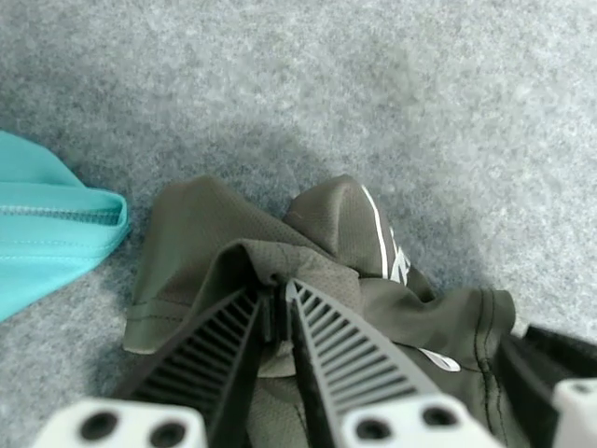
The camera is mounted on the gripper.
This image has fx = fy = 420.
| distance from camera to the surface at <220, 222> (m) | 0.156 |
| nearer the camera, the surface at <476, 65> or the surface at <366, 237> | surface at <366, 237> |
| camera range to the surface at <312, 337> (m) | 0.103 |
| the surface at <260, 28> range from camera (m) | 0.215 |
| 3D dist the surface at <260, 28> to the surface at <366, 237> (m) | 0.120 |
